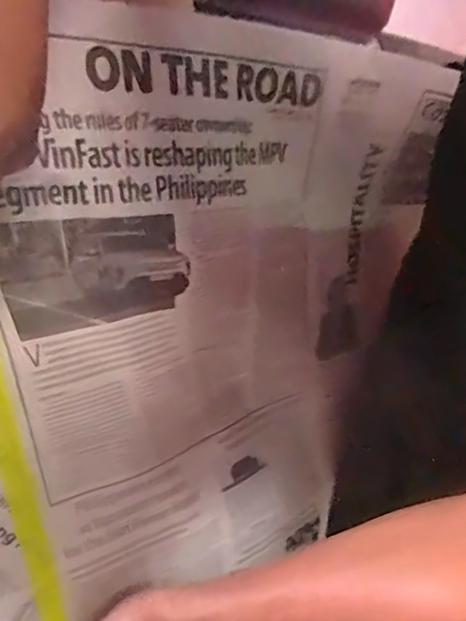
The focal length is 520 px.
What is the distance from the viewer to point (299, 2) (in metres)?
0.466

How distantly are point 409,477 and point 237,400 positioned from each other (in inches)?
7.90

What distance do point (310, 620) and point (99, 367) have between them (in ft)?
0.755

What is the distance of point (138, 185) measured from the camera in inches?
15.58

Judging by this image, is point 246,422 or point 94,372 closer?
point 94,372

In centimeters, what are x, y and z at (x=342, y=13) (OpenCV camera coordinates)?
(9.5, -24.6, 49.6)

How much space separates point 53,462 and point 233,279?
21.2 cm

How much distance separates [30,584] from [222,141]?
36.7cm

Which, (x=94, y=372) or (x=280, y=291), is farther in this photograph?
(x=280, y=291)

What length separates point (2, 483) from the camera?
0.351 meters

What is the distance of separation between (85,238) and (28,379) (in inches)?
4.17

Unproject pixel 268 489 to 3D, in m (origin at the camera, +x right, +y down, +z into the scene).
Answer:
(0.037, 0.188, 0.511)

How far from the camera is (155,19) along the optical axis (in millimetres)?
386

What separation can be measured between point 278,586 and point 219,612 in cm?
4.7

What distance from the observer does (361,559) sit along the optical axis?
28.1cm

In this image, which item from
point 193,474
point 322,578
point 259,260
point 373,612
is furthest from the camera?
point 259,260

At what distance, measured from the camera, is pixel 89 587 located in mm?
392

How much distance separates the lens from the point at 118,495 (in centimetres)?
39.3

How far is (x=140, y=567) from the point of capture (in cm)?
41.7

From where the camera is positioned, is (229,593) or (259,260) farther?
(259,260)

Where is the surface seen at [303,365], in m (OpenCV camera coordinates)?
(0.077, 0.063, 0.556)

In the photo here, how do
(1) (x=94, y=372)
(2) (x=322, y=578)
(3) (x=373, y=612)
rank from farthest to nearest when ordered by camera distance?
(1) (x=94, y=372) → (2) (x=322, y=578) → (3) (x=373, y=612)

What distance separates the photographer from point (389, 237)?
1.936 feet
